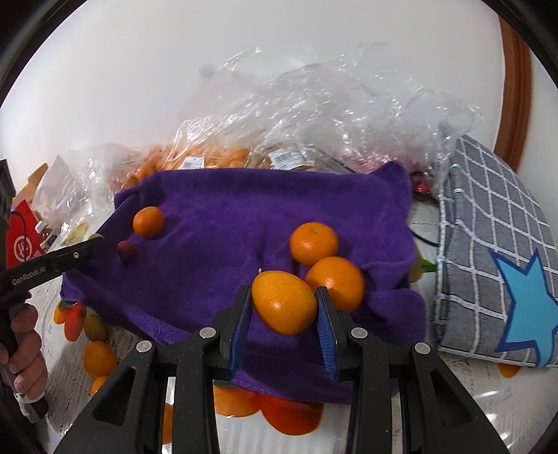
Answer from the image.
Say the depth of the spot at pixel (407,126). 0.194 m
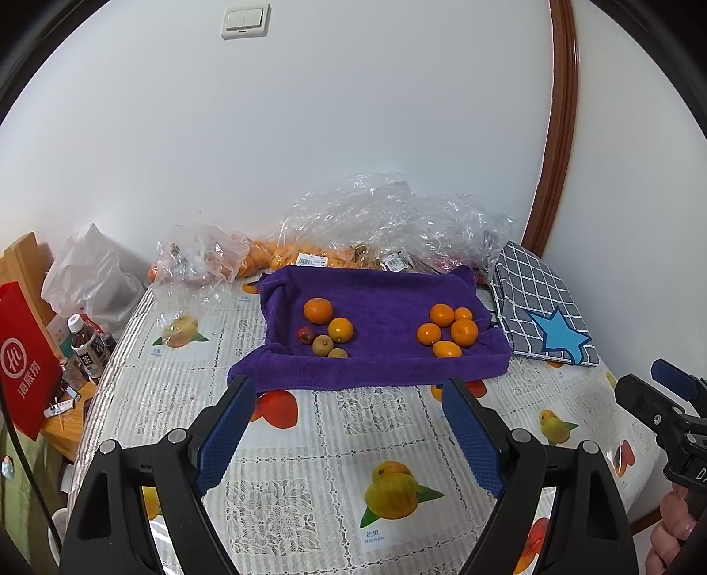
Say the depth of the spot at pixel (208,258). 0.402 m
